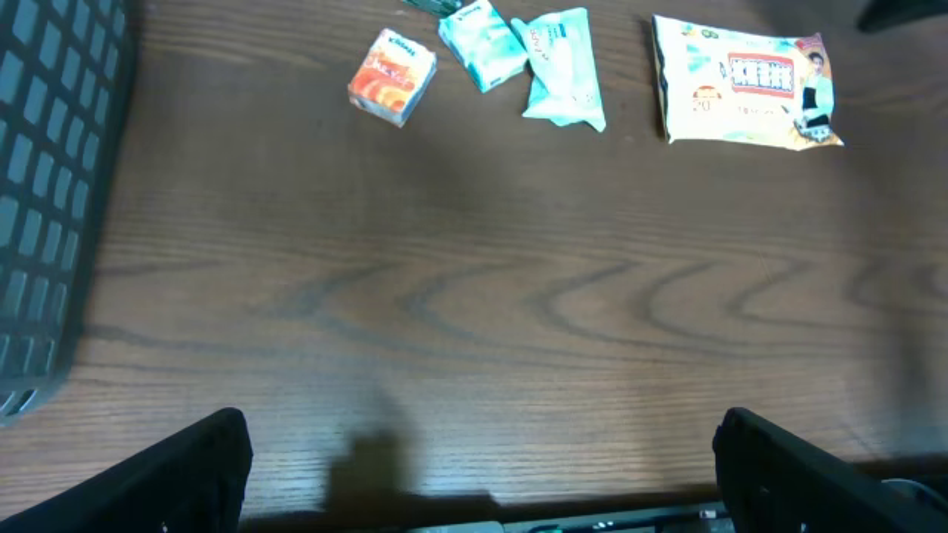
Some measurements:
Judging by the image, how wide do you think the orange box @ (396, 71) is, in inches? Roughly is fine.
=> 2 inches
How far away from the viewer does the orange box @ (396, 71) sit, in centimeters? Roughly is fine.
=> 42 centimeters
